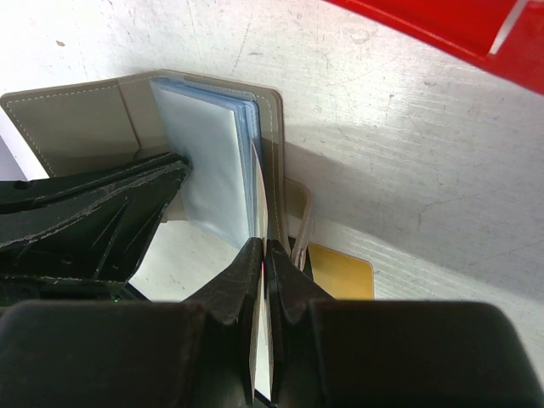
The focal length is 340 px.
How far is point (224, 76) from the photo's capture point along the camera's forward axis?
0.494 feet

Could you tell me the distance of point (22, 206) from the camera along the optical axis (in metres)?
0.159

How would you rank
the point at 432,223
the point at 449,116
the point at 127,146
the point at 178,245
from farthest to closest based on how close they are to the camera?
the point at 178,245, the point at 127,146, the point at 432,223, the point at 449,116

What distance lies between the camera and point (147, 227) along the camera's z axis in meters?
0.202

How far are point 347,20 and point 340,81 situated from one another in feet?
0.062

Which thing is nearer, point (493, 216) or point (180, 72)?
point (493, 216)

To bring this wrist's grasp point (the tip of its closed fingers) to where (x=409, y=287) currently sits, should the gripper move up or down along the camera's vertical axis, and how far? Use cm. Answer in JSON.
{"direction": "down", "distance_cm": 1.9}

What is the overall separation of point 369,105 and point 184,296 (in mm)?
312

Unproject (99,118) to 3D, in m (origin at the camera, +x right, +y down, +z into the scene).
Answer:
(-0.093, -0.046, 0.181)

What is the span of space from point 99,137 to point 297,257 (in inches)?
5.10

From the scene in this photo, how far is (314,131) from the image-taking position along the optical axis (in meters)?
0.134

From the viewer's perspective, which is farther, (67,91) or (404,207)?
(67,91)

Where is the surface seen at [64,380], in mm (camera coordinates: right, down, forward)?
(-18, 15, 29)

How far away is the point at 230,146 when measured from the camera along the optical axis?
16.1 centimetres

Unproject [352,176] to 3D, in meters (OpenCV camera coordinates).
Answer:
(0.033, -0.011, 0.134)

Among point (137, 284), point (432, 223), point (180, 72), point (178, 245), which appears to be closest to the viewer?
point (432, 223)

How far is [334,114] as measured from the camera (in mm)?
125

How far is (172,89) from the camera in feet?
0.545

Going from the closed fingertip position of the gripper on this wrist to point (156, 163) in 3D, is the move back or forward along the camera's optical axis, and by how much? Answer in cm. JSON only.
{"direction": "forward", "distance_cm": 3.8}

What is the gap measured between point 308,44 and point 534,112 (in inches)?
2.79

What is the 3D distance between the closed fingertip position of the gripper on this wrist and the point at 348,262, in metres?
0.044

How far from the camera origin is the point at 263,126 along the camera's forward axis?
5.86 inches

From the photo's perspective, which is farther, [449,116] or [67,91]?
[67,91]

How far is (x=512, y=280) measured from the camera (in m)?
0.114

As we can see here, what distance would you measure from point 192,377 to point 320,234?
5.31 inches

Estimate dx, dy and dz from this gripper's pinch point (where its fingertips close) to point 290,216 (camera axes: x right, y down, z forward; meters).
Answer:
(0.013, -0.012, 0.022)
